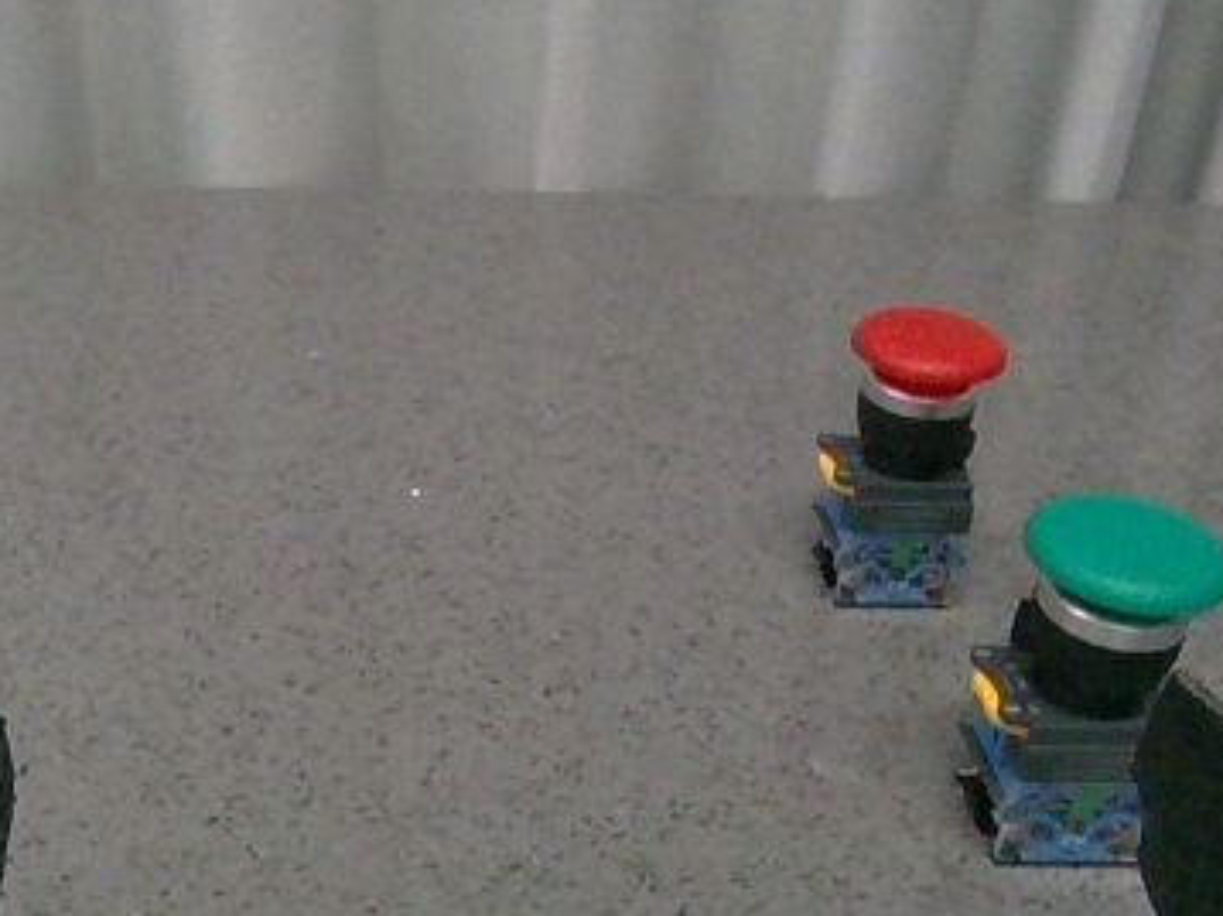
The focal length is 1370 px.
Measuring distance in pixels from the image's bottom edge, which of the red button at column 930, row 353 or the green-capped button at column 1129, row 558 is closer? the green-capped button
Suppose a straight sweep across the picture passes the red button at column 930, row 353 and then the green-capped button at column 1129, row 558. Does it end on the left or right side? right
If the green-capped button at column 1129, row 558 were turned to face the red button at column 930, row 353, would it be facing to the right or left in the photo? left
